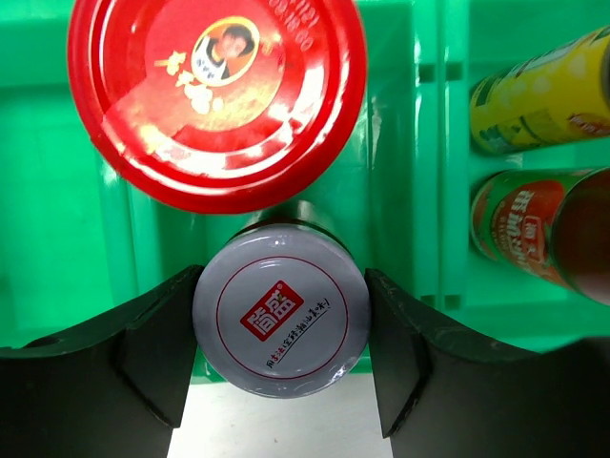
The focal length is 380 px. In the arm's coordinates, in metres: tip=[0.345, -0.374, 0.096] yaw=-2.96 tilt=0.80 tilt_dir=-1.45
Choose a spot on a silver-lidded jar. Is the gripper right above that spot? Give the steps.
Silver-lidded jar: at (282, 319)
Going straight down, the gripper lands at: (284, 274)
Gap right in the image: about -0.002 m
Gap up in the image: about -0.009 m
Image right, in the arm's axes = (cos(yaw), sin(yaw)) = (cos(-2.96), sin(-2.96)) = (-0.984, -0.181)
Image up, in the arm's axes = (-sin(yaw), cos(yaw)) = (0.181, -0.984)
Move = gap right * image right + gap up * image up = -0.002 * (-0.984, -0.181) + (-0.009) * (0.181, -0.984) = (0.000, 0.009) m
Goal = tip + move = (0.345, -0.374) + (0.000, 0.009) = (0.345, -0.365) m
Length of the move = sqrt(0.000^2 + 0.009^2) = 0.009 m
Lined up (within 0.02 m)? 0.009 < 0.02, so yes
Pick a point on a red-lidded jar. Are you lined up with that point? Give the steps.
Red-lidded jar: at (217, 96)
Going straight down, the gripper lands at: (284, 274)
Gap right in the image: about -0.015 m
Gap up in the image: about 0.052 m
Image right, in the arm's axes = (cos(yaw), sin(yaw)) = (cos(-2.96), sin(-2.96)) = (-0.984, -0.181)
Image up, in the arm's axes = (-sin(yaw), cos(yaw)) = (0.181, -0.984)
Move = gap right * image right + gap up * image up = -0.015 * (-0.984, -0.181) + 0.052 * (0.181, -0.984) = (0.024, -0.048) m
Goal = tip + move = (0.345, -0.374) + (0.024, -0.048) = (0.369, -0.422) m
Length of the move = sqrt(0.024^2 + (-0.048)^2) = 0.054 m
Lined up (within 0.02 m)? 0.054 >= 0.02, so no
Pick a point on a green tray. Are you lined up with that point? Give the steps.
Green tray: at (58, 239)
Going straight down, the gripper lands at: (284, 274)
Gap right in the image: about -0.135 m
Gap up in the image: about 0.006 m
Image right, in the arm's axes = (cos(yaw), sin(yaw)) = (cos(-2.96), sin(-2.96)) = (-0.984, -0.181)
Image up, in the arm's axes = (-sin(yaw), cos(yaw)) = (0.181, -0.984)
Move = gap right * image right + gap up * image up = -0.135 * (-0.984, -0.181) + 0.006 * (0.181, -0.984) = (0.134, 0.019) m
Goal = tip + move = (0.345, -0.374) + (0.134, 0.019) = (0.479, -0.355) m
Length of the move = sqrt(0.134^2 + 0.019^2) = 0.135 m
Lined up (within 0.02 m)? 0.135 >= 0.02, so no
